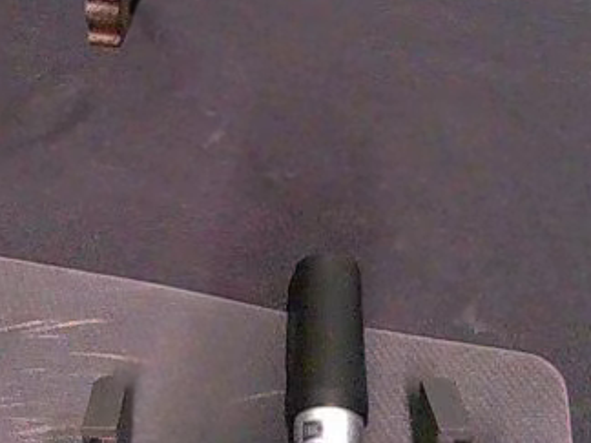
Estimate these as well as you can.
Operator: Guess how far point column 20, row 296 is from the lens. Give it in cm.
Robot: 20.0 cm
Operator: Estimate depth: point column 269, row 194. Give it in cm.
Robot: 23.6 cm
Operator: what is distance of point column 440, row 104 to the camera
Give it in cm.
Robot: 27.4 cm
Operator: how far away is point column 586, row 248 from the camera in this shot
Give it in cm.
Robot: 23.2 cm
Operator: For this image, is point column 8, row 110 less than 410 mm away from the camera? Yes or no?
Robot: Yes
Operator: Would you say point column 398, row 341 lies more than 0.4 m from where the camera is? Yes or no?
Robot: No
